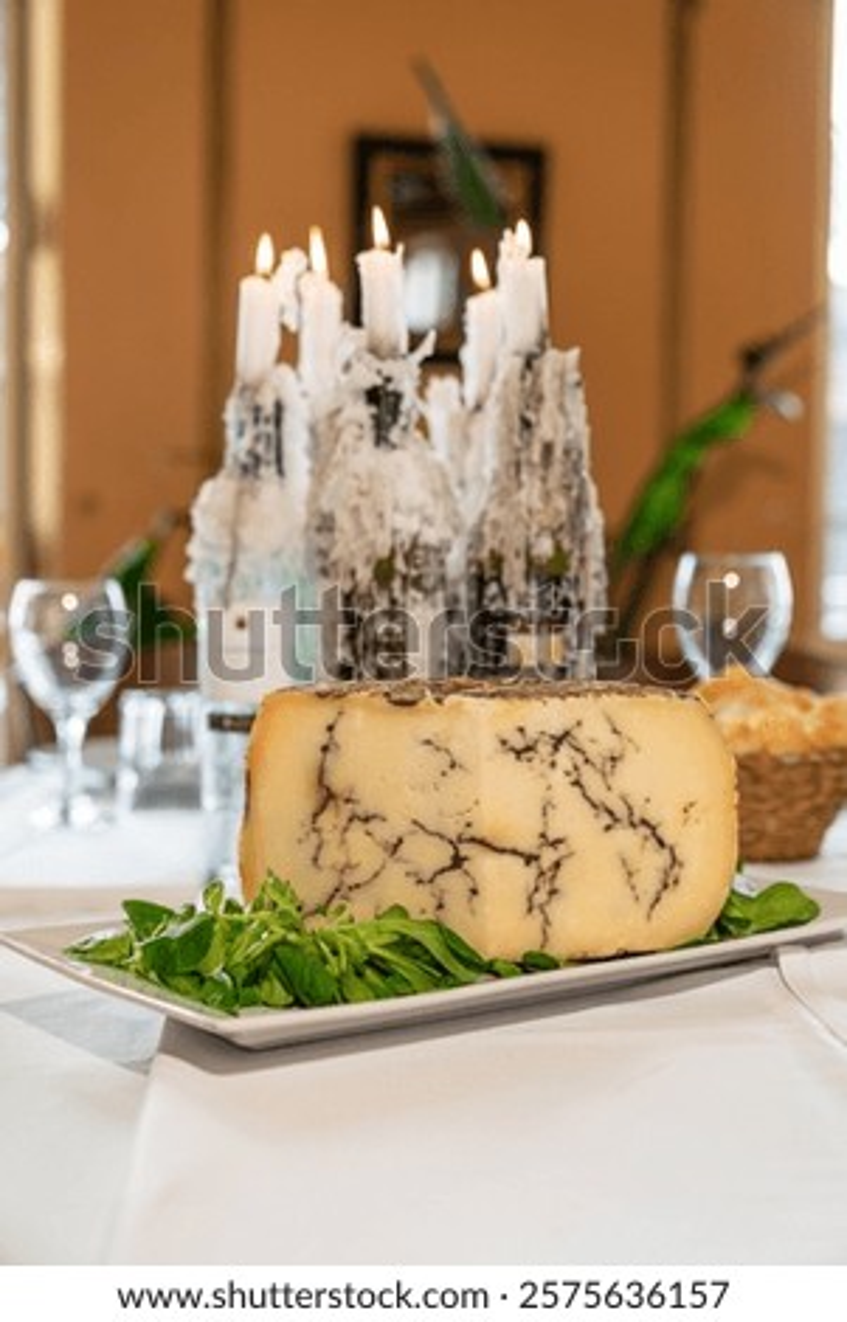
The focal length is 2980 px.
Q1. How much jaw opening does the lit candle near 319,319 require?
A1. approx. 0.02 meters

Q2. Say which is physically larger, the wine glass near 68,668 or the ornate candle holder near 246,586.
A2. the ornate candle holder

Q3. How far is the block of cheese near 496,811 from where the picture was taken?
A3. approx. 1.30 meters

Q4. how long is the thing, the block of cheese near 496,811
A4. approx. 0.22 meters

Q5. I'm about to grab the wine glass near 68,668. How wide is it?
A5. approx. 0.07 meters

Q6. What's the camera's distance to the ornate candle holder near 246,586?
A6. approx. 1.67 meters

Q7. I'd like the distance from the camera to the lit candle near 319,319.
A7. approx. 1.72 meters

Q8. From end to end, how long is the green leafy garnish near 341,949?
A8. approx. 0.32 meters

